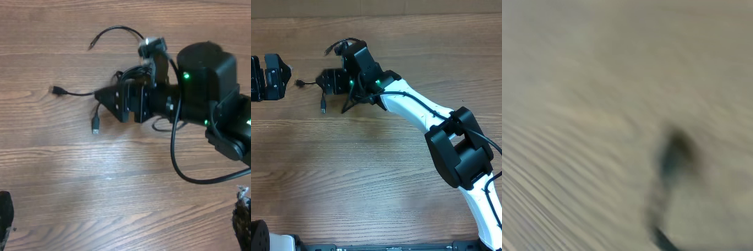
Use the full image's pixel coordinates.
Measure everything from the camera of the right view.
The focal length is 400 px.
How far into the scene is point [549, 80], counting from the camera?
33.9 centimetres
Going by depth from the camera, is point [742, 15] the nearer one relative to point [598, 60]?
yes
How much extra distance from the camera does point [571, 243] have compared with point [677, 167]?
4.6 centimetres
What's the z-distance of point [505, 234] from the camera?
31.8 centimetres
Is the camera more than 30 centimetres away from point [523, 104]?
yes
